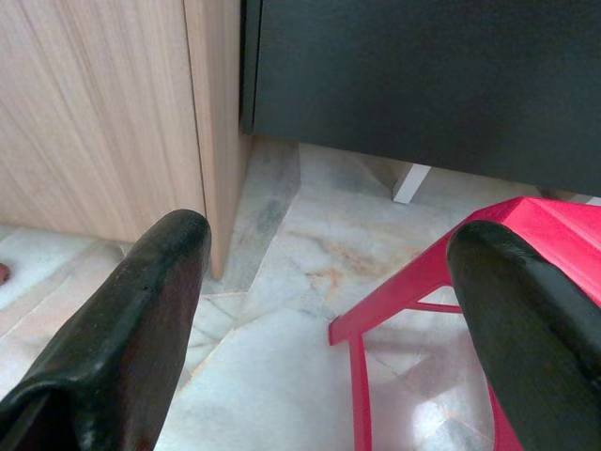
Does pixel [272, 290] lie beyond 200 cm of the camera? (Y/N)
N.
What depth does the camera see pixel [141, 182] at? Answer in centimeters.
Somewhere near 48 cm.
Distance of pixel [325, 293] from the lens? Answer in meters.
The camera is 0.72 m from pixel [325, 293].
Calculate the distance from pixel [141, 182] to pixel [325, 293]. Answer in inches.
The distance is about 15 in.
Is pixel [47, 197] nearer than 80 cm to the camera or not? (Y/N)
Y.
